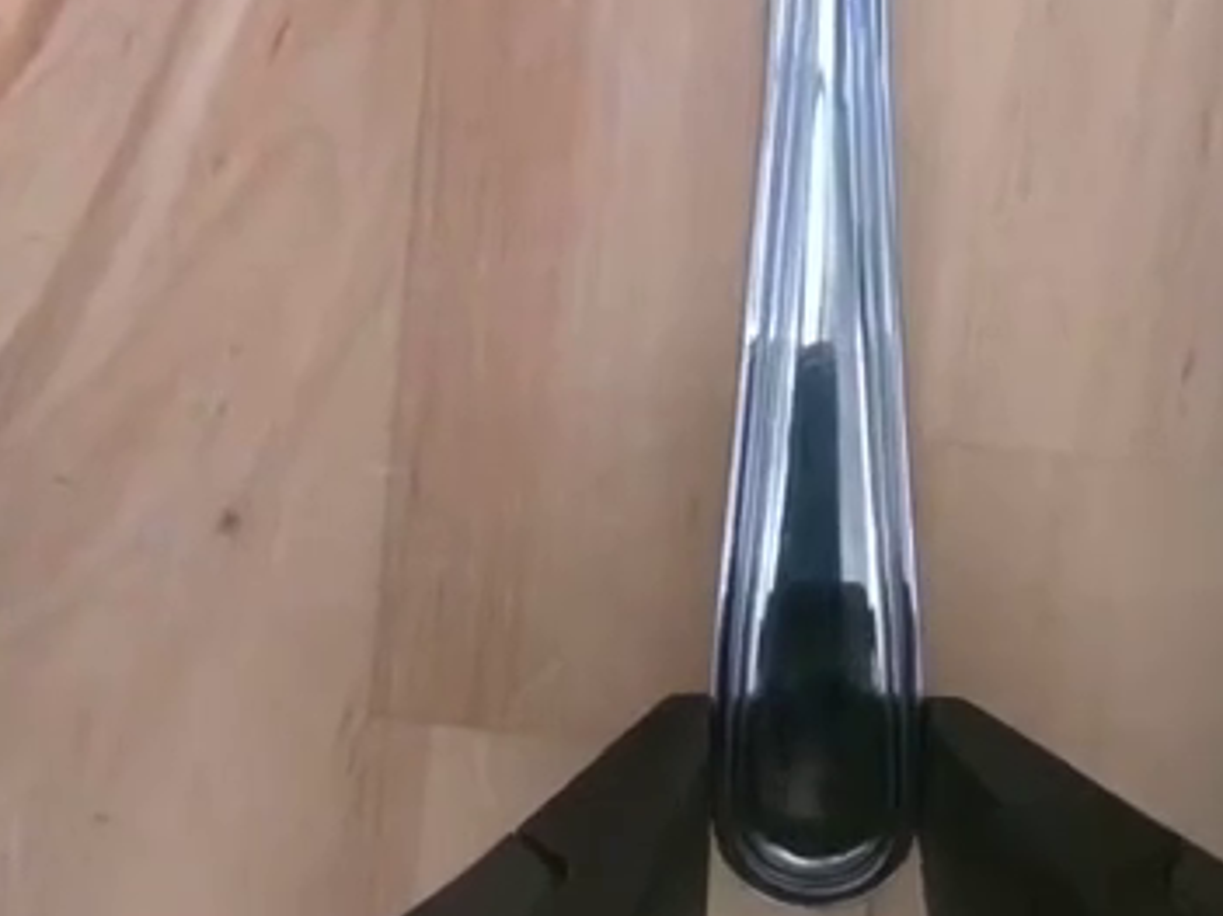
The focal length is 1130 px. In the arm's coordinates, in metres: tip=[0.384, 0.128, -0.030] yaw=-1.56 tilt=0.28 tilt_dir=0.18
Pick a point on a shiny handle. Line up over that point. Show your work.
Shiny handle: at (817, 754)
Going straight down, the gripper lands at: (834, 740)
Error right in the image: about -0.002 m
Error up in the image: about 0.003 m
Image right, in the arm's axes = (cos(yaw), sin(yaw)) = (cos(-1.56), sin(-1.56)) = (0.011, -1.000)
Image up, in the arm's axes = (-sin(yaw), cos(yaw)) = (1.000, 0.011)
Move = error right * image right + error up * image up = -0.002 * (0.011, -1.000) + 0.003 * (1.000, 0.011) = (0.003, 0.002) m
New position = tip + move = (0.384, 0.128) + (0.003, 0.002) = (0.387, 0.130) m
Distance to move = sqrt(0.003^2 + 0.002^2) = 0.004 m
Lined up already (within 0.02 m)? 0.004 < 0.02, so yes
